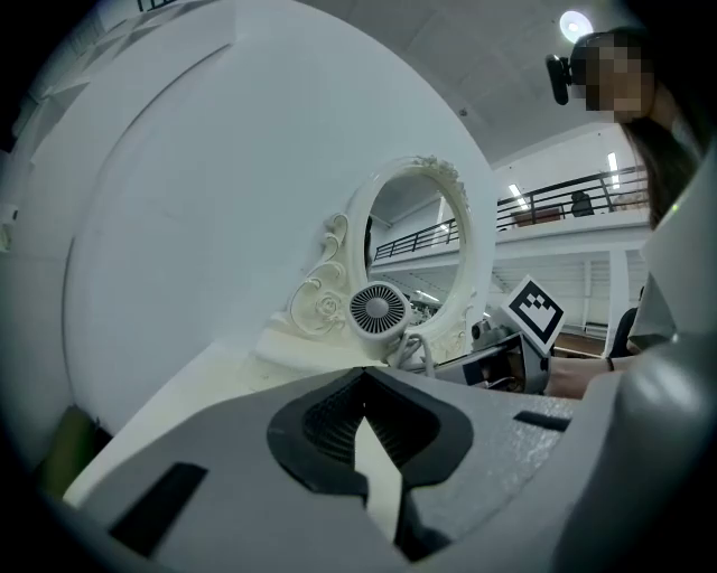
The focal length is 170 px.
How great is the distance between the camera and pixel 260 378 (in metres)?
0.25

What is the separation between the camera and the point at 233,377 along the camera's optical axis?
0.835ft

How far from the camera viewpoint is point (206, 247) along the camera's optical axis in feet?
1.04

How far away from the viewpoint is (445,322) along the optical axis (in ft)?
1.83

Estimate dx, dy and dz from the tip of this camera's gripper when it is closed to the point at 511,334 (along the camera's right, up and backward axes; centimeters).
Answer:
(14.4, 0.5, -2.3)

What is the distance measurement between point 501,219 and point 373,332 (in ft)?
13.29

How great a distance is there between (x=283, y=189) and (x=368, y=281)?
32.4 cm

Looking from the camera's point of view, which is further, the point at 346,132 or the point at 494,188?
the point at 494,188

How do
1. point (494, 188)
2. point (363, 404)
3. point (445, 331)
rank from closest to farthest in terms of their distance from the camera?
1. point (363, 404)
2. point (445, 331)
3. point (494, 188)

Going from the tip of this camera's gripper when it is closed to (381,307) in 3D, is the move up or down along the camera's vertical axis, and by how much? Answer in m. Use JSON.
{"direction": "up", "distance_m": 0.030}

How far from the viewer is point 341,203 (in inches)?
17.13

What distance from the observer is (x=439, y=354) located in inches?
21.76

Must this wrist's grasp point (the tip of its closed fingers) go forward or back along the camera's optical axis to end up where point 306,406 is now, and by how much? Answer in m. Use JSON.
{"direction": "back", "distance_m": 0.051}

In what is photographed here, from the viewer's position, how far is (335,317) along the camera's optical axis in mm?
410

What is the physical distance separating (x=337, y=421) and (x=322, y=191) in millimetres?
478

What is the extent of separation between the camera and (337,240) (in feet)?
1.33

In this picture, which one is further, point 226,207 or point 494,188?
point 494,188

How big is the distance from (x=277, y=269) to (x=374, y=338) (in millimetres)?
324

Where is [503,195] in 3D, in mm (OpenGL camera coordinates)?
(4031, 2533, -3559)

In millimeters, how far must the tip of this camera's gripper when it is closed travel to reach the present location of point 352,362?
275

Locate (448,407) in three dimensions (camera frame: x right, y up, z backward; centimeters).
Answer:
(3.6, -5.0, -5.5)

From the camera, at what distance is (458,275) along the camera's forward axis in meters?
0.64

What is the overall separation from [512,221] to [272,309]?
3.96 meters

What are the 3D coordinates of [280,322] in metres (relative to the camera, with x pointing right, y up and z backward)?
(-0.181, -0.086, -0.363)

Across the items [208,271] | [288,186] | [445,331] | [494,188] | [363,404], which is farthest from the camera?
[494,188]

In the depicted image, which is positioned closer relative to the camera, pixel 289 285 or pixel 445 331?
pixel 289 285

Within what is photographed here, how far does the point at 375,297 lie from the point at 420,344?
70 mm
